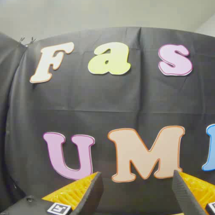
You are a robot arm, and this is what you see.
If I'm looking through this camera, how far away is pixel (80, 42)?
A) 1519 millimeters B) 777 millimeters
B
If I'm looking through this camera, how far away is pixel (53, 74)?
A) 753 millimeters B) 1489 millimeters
A
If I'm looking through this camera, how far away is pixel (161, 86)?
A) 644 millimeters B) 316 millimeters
A
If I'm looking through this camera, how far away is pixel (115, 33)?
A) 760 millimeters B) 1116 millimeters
A
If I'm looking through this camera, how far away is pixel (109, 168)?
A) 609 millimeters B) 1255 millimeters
A
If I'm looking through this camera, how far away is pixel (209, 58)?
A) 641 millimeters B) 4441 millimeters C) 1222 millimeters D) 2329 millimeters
A
